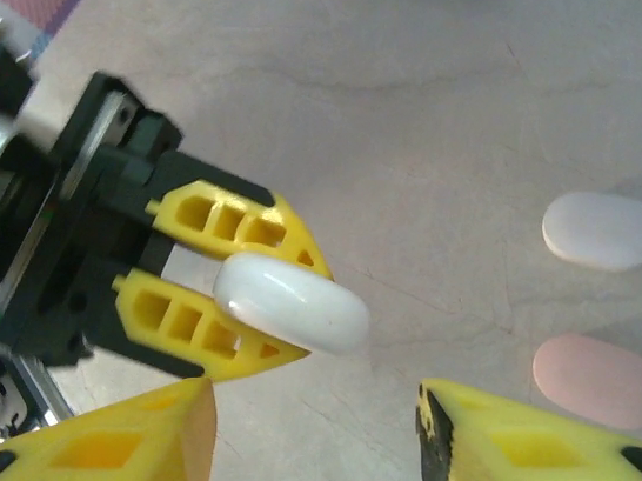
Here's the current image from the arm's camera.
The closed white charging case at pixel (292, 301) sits 124 millimetres from the camera.
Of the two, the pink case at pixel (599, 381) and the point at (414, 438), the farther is the point at (414, 438).
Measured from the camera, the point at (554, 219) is 272 millimetres away.
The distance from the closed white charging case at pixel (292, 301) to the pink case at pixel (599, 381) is 201 millimetres.
